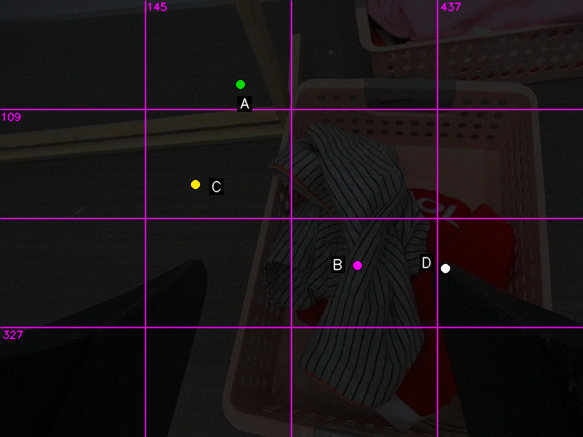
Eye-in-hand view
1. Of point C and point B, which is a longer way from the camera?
point C
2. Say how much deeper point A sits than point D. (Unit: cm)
36.8
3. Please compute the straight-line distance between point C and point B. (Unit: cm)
25.5
